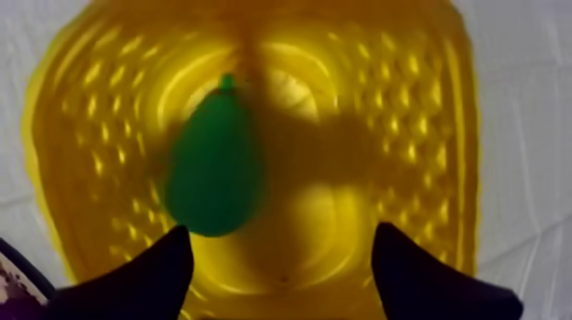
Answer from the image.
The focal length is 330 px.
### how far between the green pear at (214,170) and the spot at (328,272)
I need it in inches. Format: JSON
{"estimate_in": 4.6}

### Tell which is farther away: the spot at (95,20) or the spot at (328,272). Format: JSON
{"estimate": "spot at (328,272)"}

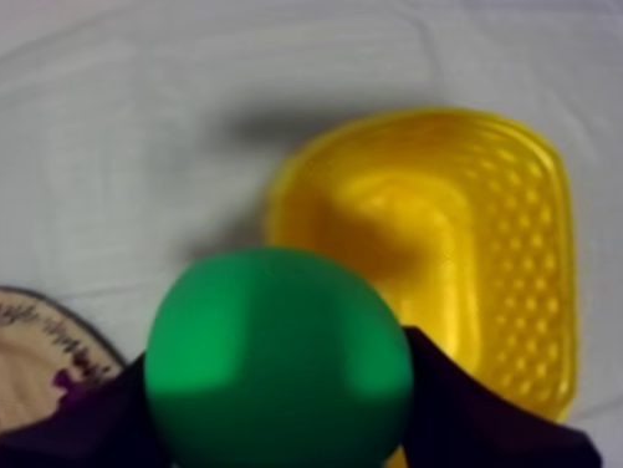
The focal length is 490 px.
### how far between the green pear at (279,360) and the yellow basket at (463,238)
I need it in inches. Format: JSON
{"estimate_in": 11.8}

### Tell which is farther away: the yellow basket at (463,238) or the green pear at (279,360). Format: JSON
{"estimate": "yellow basket"}

